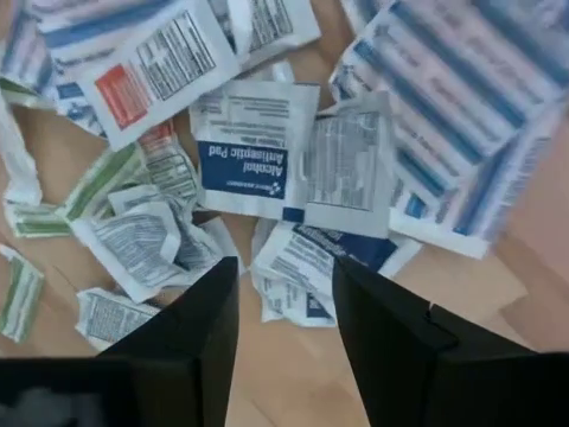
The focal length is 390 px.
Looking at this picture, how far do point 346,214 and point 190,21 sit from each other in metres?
0.092

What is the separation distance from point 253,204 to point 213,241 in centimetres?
2.7

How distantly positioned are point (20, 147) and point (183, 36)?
0.320 feet

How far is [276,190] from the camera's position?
158 mm

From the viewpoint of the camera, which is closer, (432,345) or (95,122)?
(432,345)

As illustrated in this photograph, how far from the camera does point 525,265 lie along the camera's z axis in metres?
0.150

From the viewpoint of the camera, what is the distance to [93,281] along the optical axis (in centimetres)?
19.3

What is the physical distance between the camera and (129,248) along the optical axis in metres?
0.174

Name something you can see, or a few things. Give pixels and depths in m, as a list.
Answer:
- packets (242, 155): 0.156 m

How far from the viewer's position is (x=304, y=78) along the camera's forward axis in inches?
5.79

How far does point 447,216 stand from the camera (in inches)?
5.95

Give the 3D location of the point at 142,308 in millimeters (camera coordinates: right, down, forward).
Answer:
(-71, 48, 191)

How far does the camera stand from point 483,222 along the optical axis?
148mm

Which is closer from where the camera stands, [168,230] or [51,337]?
[168,230]

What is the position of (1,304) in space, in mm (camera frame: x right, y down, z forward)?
(-163, 52, 212)

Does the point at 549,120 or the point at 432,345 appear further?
the point at 549,120

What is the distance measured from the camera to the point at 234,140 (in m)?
0.154

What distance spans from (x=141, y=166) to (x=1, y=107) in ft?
0.223
